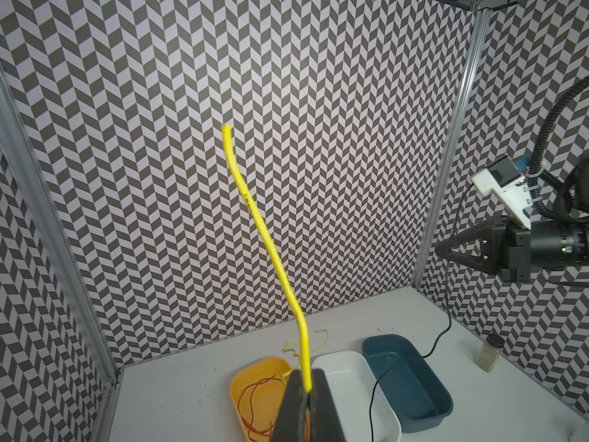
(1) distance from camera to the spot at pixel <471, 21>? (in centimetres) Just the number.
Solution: 76.0
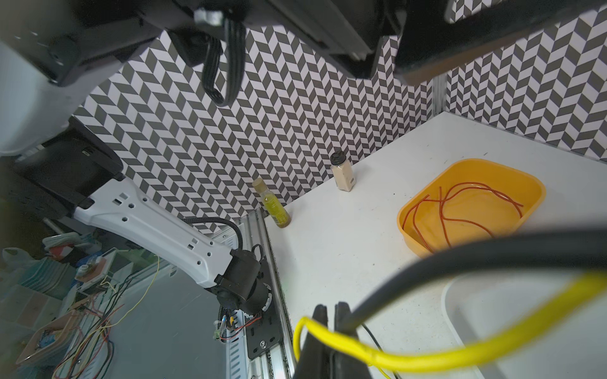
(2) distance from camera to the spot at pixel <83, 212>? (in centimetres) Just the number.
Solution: 25.1
